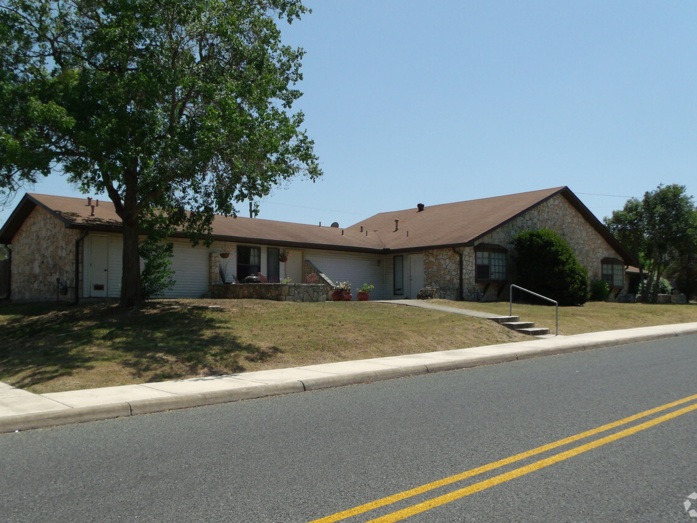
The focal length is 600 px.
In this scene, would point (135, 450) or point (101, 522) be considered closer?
point (101, 522)

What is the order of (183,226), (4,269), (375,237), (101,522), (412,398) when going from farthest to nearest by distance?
(375,237), (4,269), (183,226), (412,398), (101,522)

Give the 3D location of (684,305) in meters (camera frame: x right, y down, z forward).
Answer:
(17.15, 2.26, 30.96)

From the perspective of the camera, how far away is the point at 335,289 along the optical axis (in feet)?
78.0

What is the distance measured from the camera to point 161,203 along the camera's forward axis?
16127 mm

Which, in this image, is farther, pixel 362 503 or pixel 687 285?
pixel 687 285

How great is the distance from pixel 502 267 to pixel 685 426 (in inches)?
802

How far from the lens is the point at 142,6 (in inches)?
539

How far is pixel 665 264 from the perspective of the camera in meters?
35.8

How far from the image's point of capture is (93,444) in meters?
6.45

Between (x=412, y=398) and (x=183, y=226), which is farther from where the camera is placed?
(x=183, y=226)

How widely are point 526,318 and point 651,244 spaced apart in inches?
735

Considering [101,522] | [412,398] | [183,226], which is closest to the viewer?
[101,522]

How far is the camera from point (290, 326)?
1512 centimetres

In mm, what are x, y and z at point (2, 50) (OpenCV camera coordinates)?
(-8466, -5157, 14639)

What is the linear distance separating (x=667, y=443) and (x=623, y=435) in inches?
16.7

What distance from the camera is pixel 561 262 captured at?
25.9 meters

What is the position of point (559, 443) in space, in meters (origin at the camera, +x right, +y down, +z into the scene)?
(2.14, 1.85, 6.15)

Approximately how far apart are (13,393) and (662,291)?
133 ft

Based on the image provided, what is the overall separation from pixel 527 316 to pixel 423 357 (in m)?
9.00

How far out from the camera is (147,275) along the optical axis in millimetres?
18254

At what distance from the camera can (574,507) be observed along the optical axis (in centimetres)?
442

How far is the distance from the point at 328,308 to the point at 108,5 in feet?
32.9
